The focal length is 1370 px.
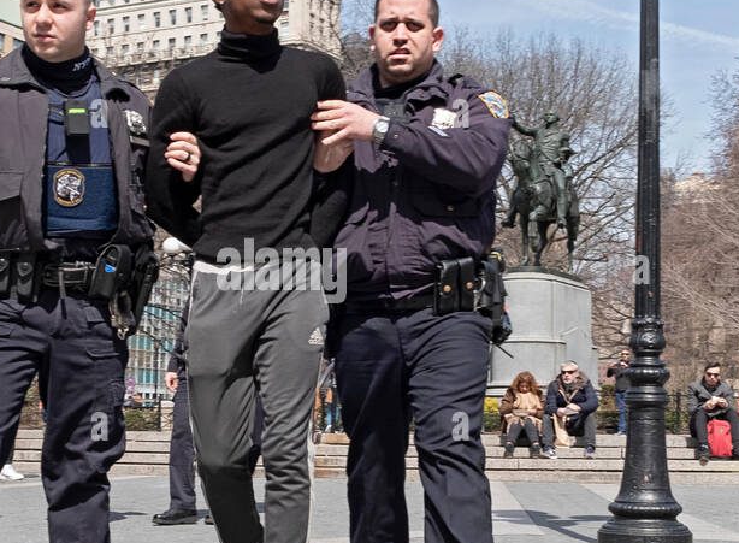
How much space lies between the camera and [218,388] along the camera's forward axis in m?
4.21

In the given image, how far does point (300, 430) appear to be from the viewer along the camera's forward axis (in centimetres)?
426

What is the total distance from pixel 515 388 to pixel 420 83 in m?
14.8

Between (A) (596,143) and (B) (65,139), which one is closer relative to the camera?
(B) (65,139)

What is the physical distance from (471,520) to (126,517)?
7.32m

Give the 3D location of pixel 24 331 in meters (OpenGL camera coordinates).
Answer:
(-1.10, -0.19, -4.29)

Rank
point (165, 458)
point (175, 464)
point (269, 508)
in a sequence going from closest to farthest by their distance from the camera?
point (269, 508) < point (175, 464) < point (165, 458)

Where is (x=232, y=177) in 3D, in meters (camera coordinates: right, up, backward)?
(-0.43, 0.29, -4.28)

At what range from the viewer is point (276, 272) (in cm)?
426

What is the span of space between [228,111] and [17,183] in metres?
0.71

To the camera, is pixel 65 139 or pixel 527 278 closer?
pixel 65 139

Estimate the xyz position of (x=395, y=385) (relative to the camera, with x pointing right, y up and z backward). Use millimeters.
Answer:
(86, -386, -4616)

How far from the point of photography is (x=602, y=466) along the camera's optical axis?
732 inches

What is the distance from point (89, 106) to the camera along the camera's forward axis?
4.48 m

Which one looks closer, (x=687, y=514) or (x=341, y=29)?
(x=687, y=514)

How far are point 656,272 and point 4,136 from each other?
5.19 m

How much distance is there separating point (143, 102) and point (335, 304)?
95 cm

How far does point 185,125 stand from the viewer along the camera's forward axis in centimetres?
433

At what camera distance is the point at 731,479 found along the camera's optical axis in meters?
17.9

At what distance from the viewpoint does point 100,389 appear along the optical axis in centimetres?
436

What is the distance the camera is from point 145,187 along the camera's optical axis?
448 cm

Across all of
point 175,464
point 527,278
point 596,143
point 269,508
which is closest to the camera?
point 269,508

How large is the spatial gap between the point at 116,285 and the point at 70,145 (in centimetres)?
49
